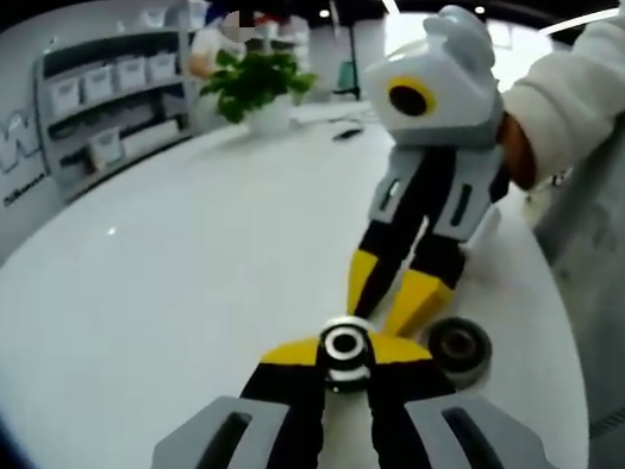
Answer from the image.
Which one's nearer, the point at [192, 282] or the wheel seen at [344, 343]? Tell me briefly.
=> The wheel seen at [344, 343], it seems.
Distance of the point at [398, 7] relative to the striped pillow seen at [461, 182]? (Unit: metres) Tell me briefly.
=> I don't see the striped pillow anywhere in the frame.
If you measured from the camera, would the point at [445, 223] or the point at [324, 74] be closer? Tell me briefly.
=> The point at [445, 223] is closer to the camera.
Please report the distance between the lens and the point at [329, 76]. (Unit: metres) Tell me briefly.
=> Maybe 4.20 m.
